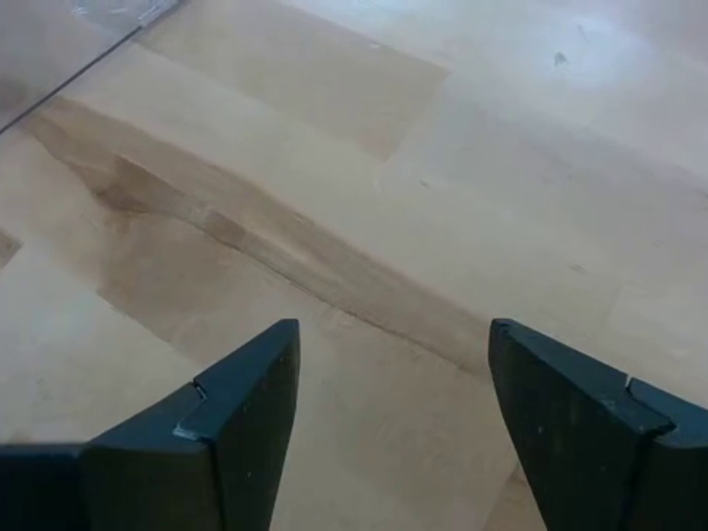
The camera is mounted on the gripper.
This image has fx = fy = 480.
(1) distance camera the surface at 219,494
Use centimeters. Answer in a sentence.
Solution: It's about 6.1 cm away.
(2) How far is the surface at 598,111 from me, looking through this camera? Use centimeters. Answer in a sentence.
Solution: It's about 16.0 cm away.
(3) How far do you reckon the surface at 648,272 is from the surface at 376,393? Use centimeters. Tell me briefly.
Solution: Straight line: 8.8 cm.
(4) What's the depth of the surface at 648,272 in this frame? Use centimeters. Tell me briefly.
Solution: Somewhere near 14.0 cm.
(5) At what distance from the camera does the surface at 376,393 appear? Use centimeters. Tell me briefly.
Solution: Maybe 13.7 cm.
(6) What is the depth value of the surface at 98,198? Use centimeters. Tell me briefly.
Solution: Around 17.0 cm.
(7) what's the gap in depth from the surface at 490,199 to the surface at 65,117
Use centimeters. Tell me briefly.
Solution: Around 3.0 cm, I think.
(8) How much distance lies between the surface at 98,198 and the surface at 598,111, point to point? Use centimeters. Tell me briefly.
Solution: Straight line: 17.5 cm.
